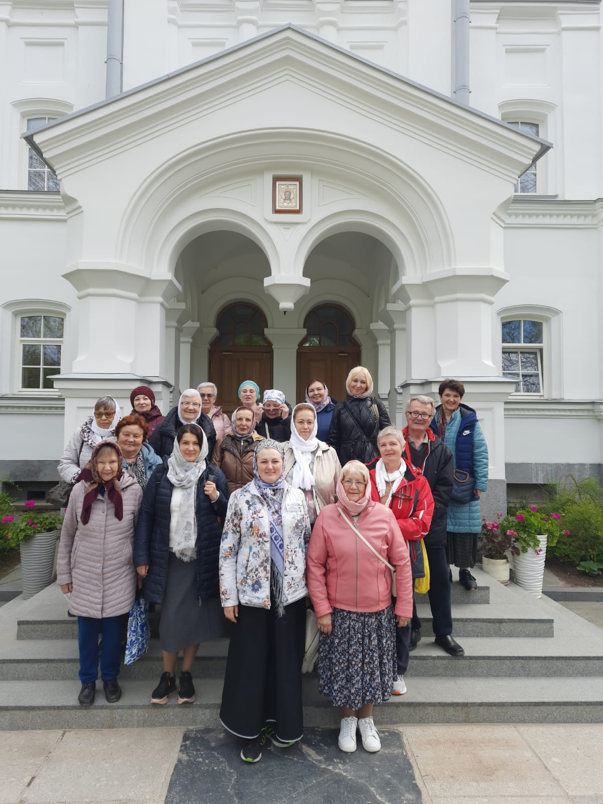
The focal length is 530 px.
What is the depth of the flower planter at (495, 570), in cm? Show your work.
Edge pixels: (505, 557), (505, 584)
Physical size ~ 28.8 cm
Apparent size = 584 - 557 = 27 px
Depth = focal length * physical size / apparent size = 530 * 28.8 / 27 = 565.3 cm
